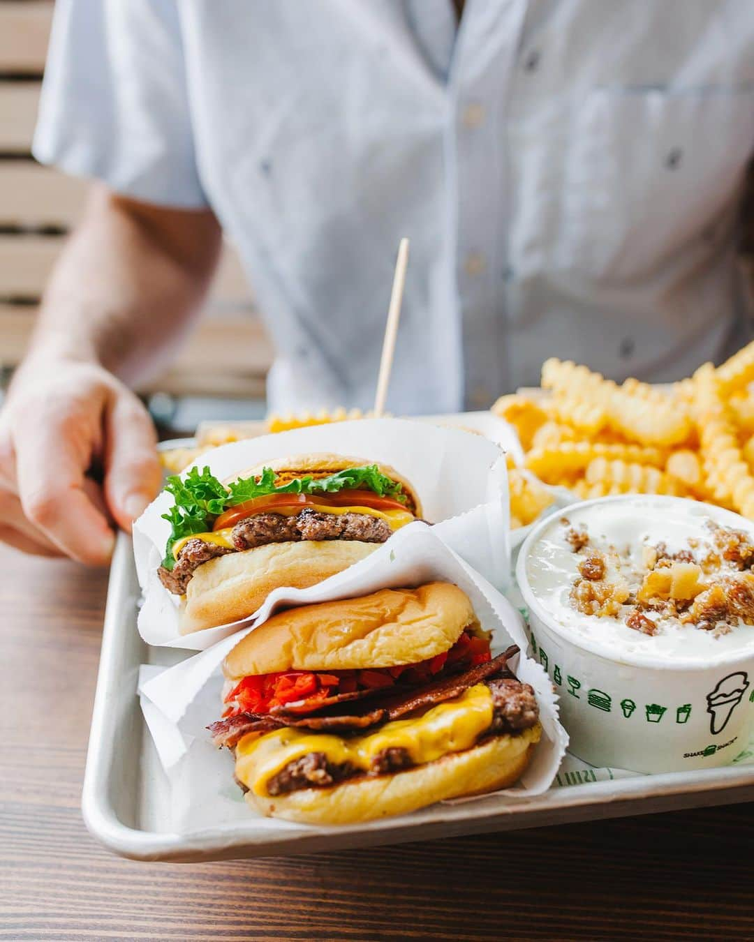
- closer to camera: the beef patty @ (397, 758) or point (50, 787)?
- the beef patty @ (397, 758)
- Work out how far the white paper wrapper @ (385, 568) is from the camera's viewpoint.
- 497 millimetres
- what depth is the melted yellow cheese slice @ (364, 750) at
- 450 millimetres
- What is the depth value of point (345, 553)?
- 500 millimetres
